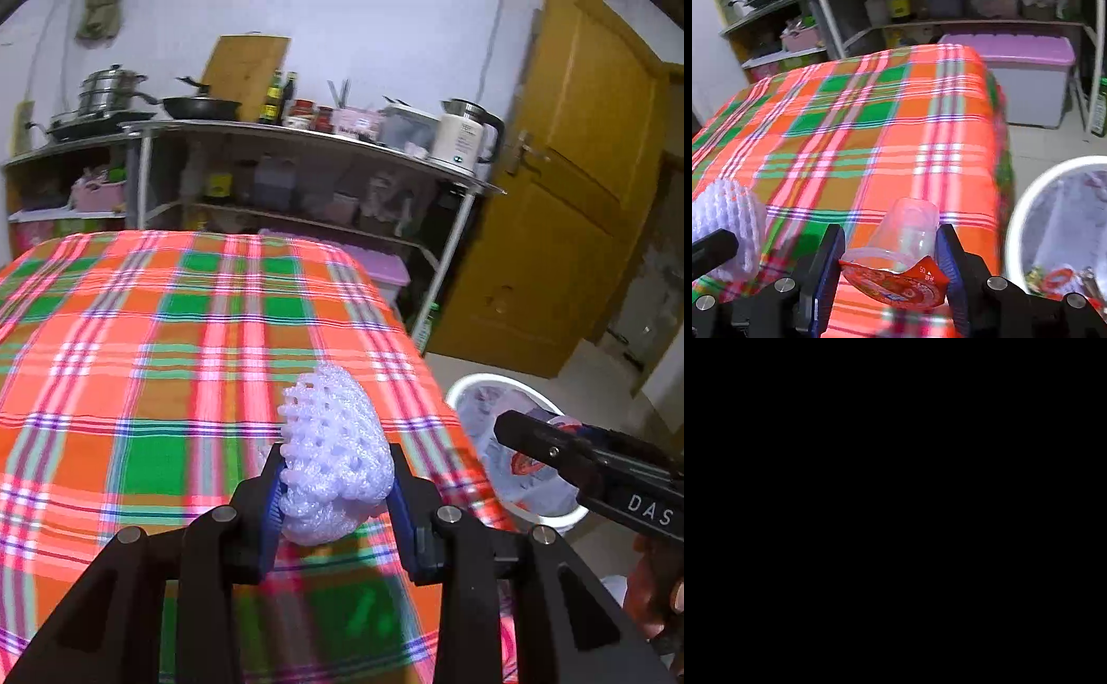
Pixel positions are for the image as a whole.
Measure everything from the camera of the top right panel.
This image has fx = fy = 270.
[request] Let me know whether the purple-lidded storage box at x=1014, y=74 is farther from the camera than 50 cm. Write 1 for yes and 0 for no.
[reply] 1
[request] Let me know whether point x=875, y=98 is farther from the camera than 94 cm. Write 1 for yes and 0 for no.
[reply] 0
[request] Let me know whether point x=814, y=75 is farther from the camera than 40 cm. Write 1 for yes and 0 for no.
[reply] 1
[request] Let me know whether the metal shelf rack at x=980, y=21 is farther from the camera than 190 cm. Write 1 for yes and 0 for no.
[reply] 0
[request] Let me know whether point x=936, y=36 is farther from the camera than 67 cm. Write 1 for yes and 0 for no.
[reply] 1
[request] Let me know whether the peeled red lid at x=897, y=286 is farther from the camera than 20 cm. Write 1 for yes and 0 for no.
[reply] 0
